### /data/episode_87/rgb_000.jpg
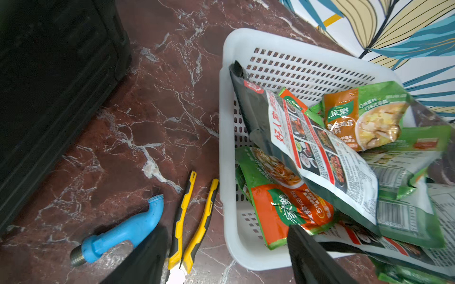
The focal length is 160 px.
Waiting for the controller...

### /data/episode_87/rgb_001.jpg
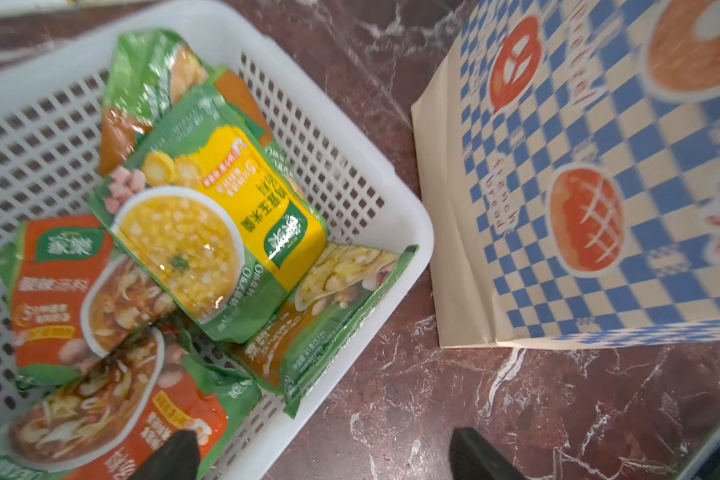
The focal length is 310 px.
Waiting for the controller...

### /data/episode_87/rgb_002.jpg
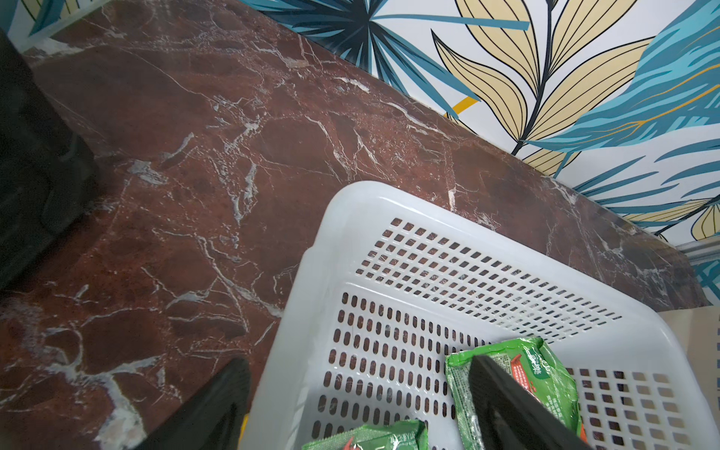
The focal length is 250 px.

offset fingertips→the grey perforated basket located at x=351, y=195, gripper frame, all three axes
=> left 0.5cm, up 2.9cm, forward 9.2cm
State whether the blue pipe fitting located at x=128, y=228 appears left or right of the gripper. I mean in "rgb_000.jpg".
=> left
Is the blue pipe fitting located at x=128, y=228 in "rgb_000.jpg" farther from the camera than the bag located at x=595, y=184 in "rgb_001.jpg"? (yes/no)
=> yes
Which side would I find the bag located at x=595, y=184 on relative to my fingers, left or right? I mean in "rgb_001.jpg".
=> right
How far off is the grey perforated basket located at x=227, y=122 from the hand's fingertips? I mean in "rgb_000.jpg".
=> 10.7cm
